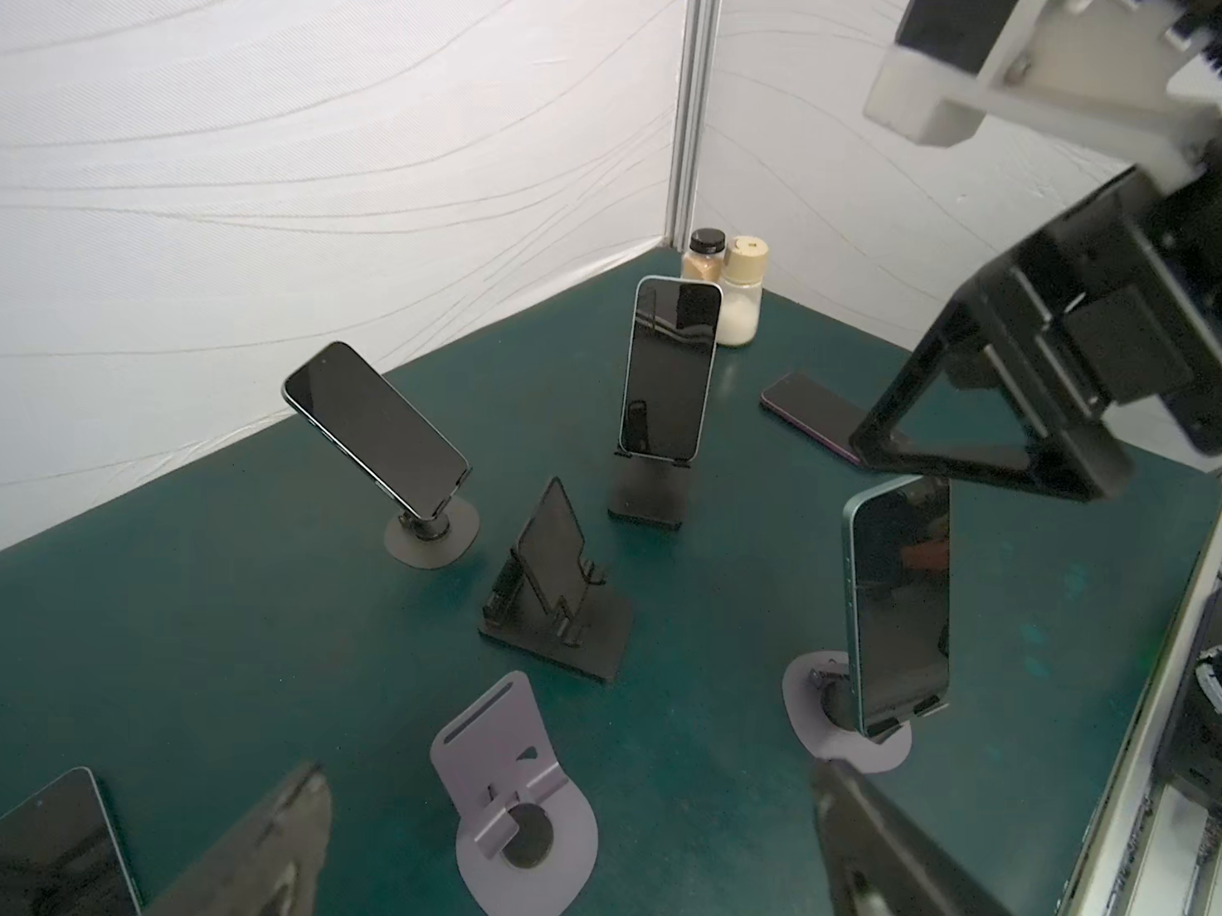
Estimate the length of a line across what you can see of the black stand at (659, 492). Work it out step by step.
Real size ~ 7.2 cm
Edges: (613, 483), (687, 498)
Apparent size = sqrt((687 - 613)**2 + (498 - 483)**2) = 76 px
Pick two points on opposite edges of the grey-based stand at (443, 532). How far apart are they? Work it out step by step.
Real size ~ 8.6 cm
Edges: (387, 551), (480, 521)
Apparent size = sqrt((480 - 387)**2 + (551 - 521)**2) = 98 px
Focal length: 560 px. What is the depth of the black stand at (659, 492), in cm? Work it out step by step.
Depth = focal length * real size / apparent size = 560 * 7.2 / 76 = 53.1 cm
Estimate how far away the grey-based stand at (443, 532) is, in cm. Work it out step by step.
Depth = focal length * real size / apparent size = 560 * 8.6 / 98 = 49.1 cm
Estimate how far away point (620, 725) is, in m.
0.393
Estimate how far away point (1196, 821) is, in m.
0.347
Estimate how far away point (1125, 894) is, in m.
0.325
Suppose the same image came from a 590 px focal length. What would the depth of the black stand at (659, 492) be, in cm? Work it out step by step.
Depth = focal length * real size / apparent size = 590 * 7.2 / 76 = 55.9 cm
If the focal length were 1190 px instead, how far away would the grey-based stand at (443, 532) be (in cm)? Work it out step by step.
Depth = focal length * real size / apparent size = 1190 * 8.6 / 98 = 104.4 cm
